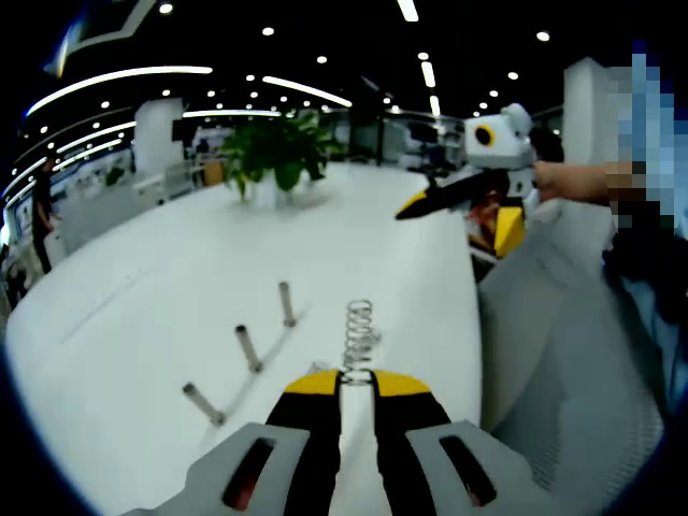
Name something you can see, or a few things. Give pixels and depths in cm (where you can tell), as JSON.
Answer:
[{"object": "spring", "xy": [358, 333]}, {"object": "pins", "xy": [248, 349], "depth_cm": 18.2}]

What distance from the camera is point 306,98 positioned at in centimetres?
461.1

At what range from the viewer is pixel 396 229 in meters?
0.540

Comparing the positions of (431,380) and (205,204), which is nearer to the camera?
(431,380)

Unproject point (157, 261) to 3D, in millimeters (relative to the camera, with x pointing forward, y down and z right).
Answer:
(358, -3, -412)

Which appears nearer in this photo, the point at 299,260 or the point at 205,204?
the point at 299,260

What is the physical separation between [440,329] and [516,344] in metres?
0.102

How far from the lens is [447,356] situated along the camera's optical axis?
225 mm

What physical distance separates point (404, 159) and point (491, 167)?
5.252m

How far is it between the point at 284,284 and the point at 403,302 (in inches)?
6.43

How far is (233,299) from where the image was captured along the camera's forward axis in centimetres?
28.9

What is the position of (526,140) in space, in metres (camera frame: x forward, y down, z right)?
(0.176, -0.142, 0.202)

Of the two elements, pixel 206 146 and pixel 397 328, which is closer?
pixel 397 328

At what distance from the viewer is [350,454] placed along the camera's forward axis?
5.29 inches

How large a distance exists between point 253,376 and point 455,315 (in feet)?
0.853

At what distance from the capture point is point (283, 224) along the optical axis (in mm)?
542

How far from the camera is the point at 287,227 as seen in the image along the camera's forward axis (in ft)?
1.715

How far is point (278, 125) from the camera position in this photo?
1.659ft
